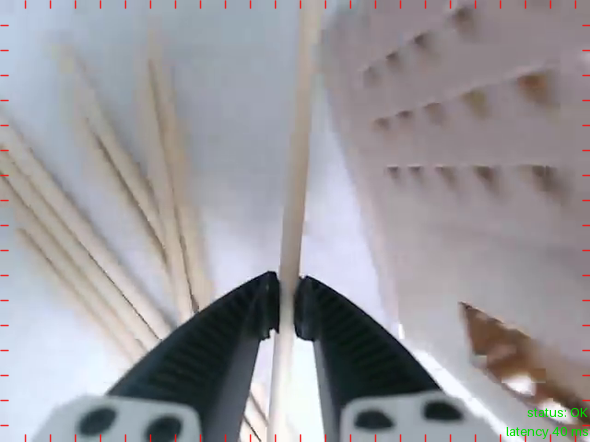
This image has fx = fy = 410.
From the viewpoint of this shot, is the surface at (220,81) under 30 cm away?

Yep.

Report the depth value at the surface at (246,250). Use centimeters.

Around 16.7 cm.

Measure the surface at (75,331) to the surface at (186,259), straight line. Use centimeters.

Around 5.4 cm.

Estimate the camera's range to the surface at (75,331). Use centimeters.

Around 16.7 cm.

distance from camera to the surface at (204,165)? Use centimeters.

Around 15.3 cm.

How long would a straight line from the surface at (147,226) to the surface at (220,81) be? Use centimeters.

Around 6.0 cm.

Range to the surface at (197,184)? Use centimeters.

Around 15.5 cm.

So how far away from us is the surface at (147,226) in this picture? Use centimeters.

Around 15.7 cm.

